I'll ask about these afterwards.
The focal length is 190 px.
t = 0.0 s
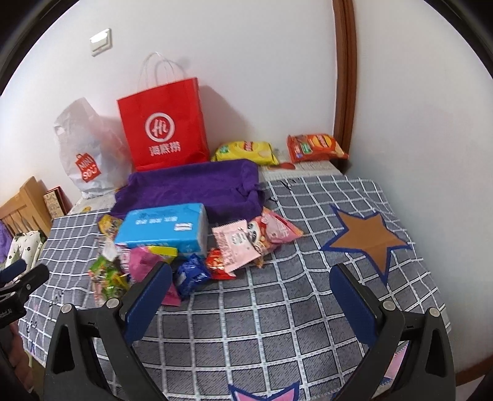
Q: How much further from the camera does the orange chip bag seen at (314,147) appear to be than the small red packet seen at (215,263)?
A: about 11.6 in
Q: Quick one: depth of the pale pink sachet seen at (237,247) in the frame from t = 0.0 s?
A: about 10.3 in
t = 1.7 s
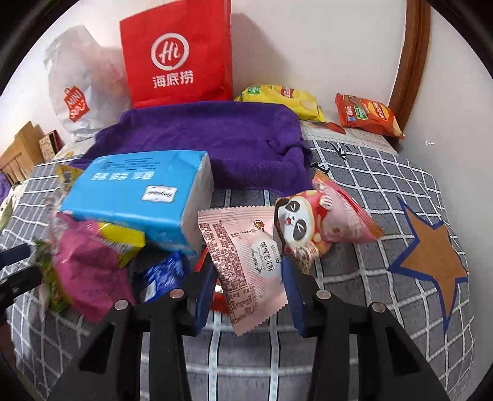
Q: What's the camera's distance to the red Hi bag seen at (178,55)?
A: about 10.1 in
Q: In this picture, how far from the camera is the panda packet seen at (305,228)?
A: about 5.2 in
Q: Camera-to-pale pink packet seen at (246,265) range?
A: about 4.3 in
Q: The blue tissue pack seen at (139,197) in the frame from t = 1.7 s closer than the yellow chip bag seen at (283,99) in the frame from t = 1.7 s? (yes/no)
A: yes
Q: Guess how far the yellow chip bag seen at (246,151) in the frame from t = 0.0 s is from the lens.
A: about 21.1 in
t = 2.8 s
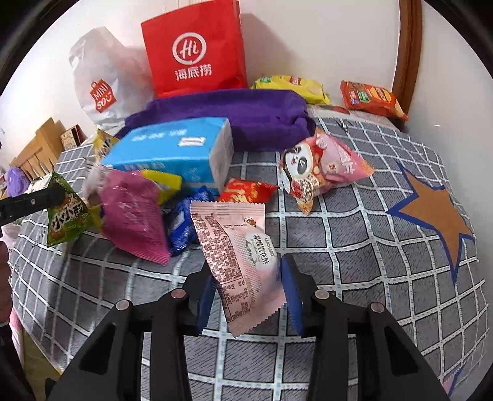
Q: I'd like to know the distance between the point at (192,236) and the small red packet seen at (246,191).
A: about 2.4 in
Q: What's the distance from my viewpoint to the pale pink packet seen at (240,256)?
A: about 4.4 in
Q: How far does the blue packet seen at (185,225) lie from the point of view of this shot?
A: about 6.2 in
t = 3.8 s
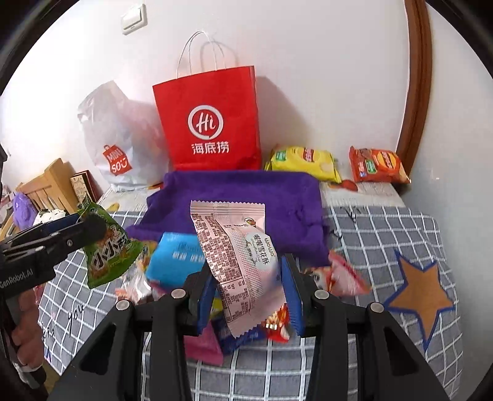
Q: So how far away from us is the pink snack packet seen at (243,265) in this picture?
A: about 3.9 in
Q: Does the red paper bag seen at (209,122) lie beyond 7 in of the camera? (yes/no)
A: yes
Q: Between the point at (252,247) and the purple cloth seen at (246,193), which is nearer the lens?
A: the point at (252,247)
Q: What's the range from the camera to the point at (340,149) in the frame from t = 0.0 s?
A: about 21.8 in
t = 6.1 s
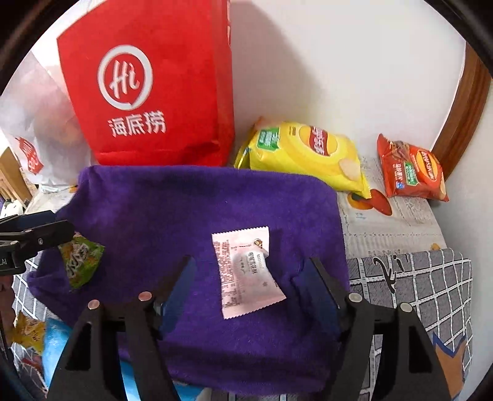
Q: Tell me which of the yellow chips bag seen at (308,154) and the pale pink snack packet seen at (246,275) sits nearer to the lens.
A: the pale pink snack packet
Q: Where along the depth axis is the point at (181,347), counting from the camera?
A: about 4.7 in
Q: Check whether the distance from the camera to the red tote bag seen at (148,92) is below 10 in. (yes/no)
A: yes
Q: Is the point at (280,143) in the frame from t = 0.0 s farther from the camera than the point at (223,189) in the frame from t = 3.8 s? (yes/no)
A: yes
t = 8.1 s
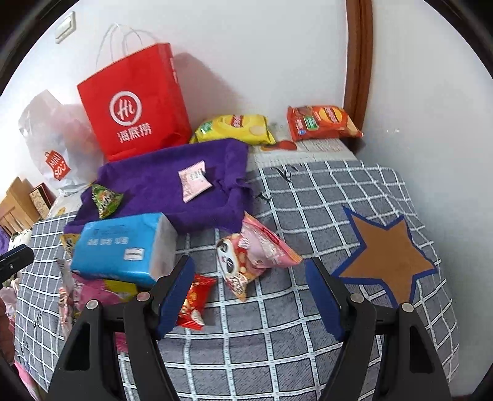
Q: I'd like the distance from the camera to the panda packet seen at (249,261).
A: about 7.1 in
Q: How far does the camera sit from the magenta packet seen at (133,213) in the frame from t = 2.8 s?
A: about 5.5 in
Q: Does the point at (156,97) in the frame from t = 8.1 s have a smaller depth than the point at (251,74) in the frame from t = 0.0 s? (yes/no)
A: yes
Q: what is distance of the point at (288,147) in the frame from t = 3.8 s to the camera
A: about 19.1 in
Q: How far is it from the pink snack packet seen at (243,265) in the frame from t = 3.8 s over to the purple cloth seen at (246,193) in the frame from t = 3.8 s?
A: about 12.8 in
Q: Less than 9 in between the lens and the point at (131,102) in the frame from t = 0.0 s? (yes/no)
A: no
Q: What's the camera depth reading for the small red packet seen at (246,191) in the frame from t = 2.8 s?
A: about 6.7 in
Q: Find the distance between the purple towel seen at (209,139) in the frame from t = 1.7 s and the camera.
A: about 10.9 in
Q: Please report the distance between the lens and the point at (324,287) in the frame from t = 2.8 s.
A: about 5.0 in
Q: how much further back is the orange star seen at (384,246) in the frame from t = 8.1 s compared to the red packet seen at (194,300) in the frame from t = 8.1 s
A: about 1.4 in
